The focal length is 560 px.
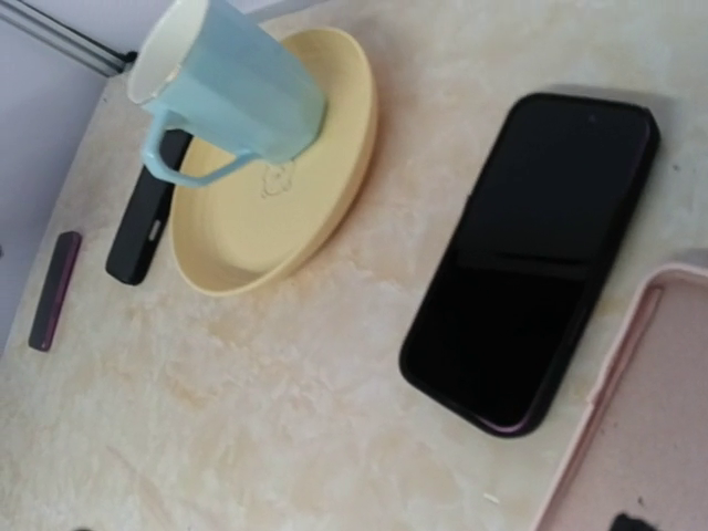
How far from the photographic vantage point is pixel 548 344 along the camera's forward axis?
0.217m

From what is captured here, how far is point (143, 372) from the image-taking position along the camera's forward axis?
1.443 feet

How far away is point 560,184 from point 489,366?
0.277 feet

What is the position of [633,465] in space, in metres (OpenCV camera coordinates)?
(0.103, 0.072, 0.186)

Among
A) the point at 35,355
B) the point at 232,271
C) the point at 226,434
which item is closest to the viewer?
the point at 226,434

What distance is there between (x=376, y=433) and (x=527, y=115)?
0.170 metres

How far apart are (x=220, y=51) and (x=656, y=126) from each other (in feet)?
0.737

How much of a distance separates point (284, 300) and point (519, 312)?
6.42 inches

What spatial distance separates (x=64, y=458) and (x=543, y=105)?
20.14 inches

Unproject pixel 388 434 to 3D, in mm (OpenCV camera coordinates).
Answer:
(19, 82, 267)

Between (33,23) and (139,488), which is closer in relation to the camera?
(139,488)

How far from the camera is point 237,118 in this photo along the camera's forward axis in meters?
0.326

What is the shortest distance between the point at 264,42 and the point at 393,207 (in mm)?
127

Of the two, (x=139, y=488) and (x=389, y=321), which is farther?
(x=139, y=488)

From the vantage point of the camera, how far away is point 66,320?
59.1 cm

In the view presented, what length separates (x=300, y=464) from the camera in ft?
0.977

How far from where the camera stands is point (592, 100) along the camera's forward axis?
235mm

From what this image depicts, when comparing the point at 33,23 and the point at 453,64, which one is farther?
the point at 33,23

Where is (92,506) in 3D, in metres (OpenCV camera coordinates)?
(-0.218, 0.205, 0.434)

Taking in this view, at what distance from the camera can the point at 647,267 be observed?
0.210 m

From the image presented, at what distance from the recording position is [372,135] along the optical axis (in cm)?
31.5

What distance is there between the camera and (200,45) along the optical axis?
0.289 m

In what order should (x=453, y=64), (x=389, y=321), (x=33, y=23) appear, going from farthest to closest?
(x=33, y=23) > (x=453, y=64) > (x=389, y=321)
